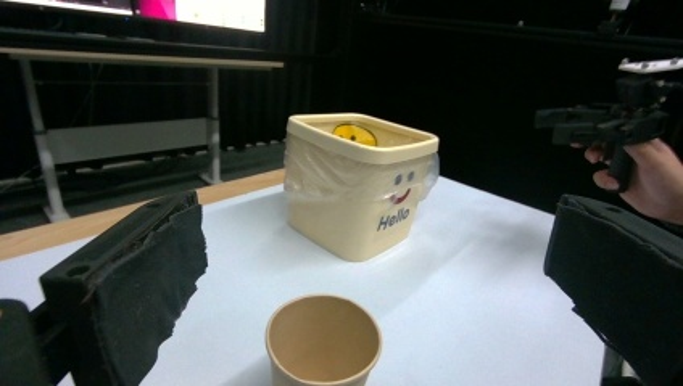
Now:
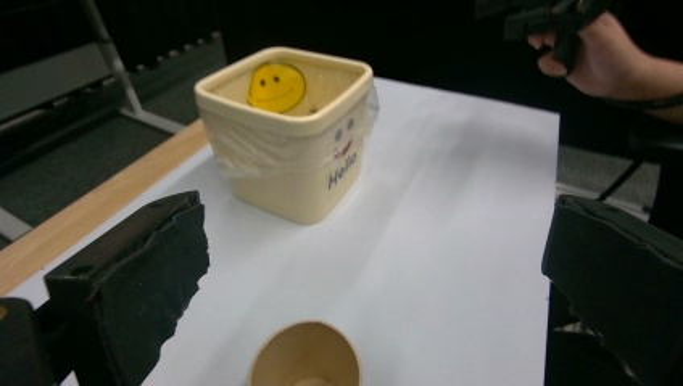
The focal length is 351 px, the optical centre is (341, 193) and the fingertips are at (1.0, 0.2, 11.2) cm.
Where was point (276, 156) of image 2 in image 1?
[340, 181]
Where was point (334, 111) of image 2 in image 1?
[399, 152]
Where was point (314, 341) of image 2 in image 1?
[337, 327]
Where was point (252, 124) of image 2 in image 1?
[328, 148]
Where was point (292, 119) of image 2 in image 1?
[363, 146]
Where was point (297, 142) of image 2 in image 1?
[362, 169]
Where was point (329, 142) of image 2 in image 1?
[389, 181]
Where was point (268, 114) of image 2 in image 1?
[344, 141]
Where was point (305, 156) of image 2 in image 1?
[365, 185]
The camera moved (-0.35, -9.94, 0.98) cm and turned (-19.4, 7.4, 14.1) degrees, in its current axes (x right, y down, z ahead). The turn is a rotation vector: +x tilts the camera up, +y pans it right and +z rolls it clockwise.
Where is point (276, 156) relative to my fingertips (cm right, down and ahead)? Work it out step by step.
Match in image 1: (340, 181)
Lens distortion: small
Corrected for the turn = (340, 181) rotated by (19.4, -7.4, -14.1) degrees = (274, 63)
Disparity in y = 63 − 156 = -93 px
Pixels from centre = 63 − 193 = -130 px
Depth = (focal length × move down − pixels from centre × move ahead) ÷ disparity = (351 × (-9.94) − (-130) × 0.98) ÷ (-93) = (-3488.94 − (-127.4)) ÷ (-93) = -3361.54 ÷ (-93) = 36.1 cm
Right of the camera = (x − centre x) × depth ÷ focal length = (276 − 341) × 36.1 ÷ 351 = -6.7 cm
Down from the camera = (y − centre y) × depth ÷ focal length = (156 − 193) × 36.1 ÷ 351 = -3.8 cm
From the fingertips = (right, down, depth) − fingertips = (-6.7, -3.8, 36.1) − (1.0, 0.2, 11.2) = (-7.7, -4.0, 24.9) cm
Between the fingers? no
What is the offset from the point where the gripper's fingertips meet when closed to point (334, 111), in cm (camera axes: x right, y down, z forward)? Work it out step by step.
Match in image 1: (399, 152)
Lens distortion: small
Corrected for the turn = (399, 152) rotated by (19.4, -7.4, -14.1) degrees = (328, 15)
Disparity in y = 15 − 111 = -96 px
Pixels from centre = 15 − 193 = -178 px
Depth = (focal length × move down − pixels from centre × move ahead) ÷ disparity = (351 × (-9.94) − (-178) × 0.98) ÷ (-96) = (-3488.94 − (-174.44)) ÷ (-96) = -3314.5 ÷ (-96) = 34.5 cm
Right of the camera = (x − centre x) × depth ÷ focal length = (334 − 341) × 34.5 ÷ 351 = -0.7 cm
Down from the camera = (y − centre y) × depth ÷ focal length = (111 − 193) × 34.5 ÷ 351 = -8.1 cm
From the fingertips = (right, down, depth) − fingertips = (-0.7, -8.1, 34.5) − (1.0, 0.2, 11.2) = (-1.7, -8.3, 23.3) cm
Between the fingers? no
